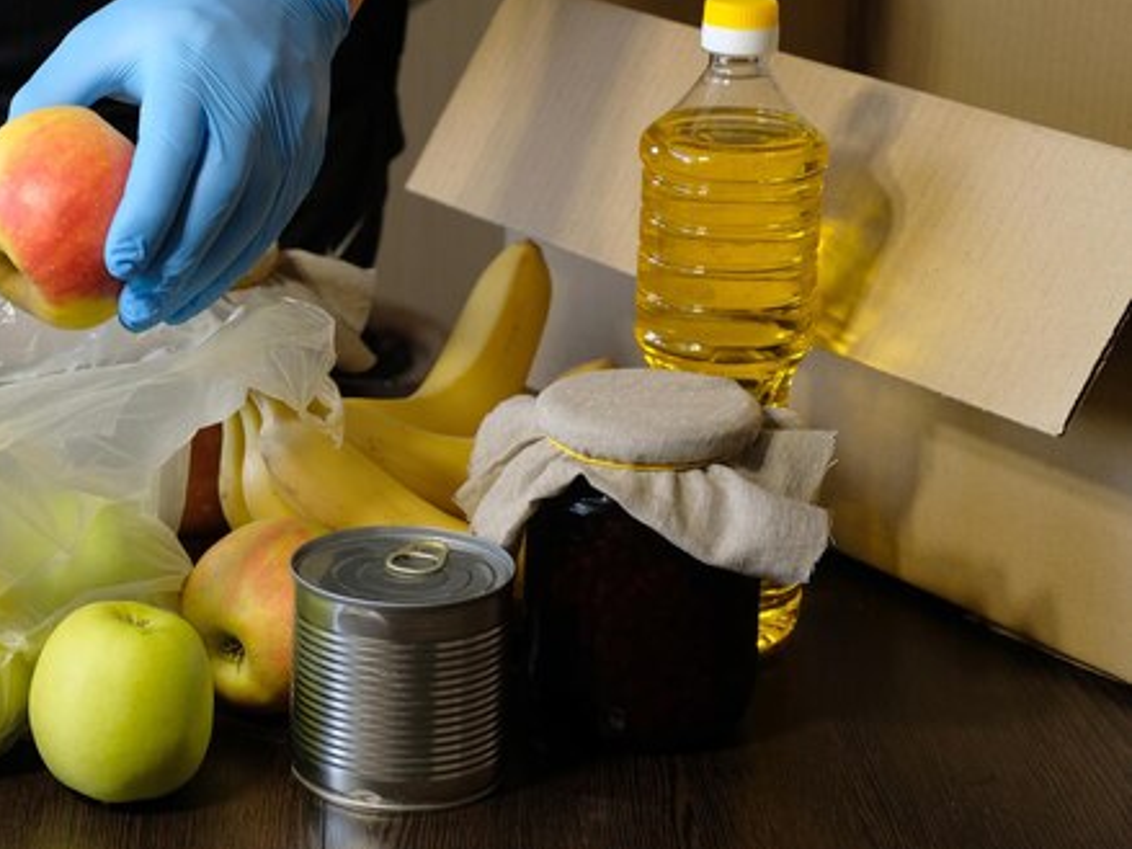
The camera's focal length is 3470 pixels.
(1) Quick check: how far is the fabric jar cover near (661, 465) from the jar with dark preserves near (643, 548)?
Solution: 31 mm
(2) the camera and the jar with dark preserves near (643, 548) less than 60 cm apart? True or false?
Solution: false
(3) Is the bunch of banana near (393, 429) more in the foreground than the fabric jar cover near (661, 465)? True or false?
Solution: false
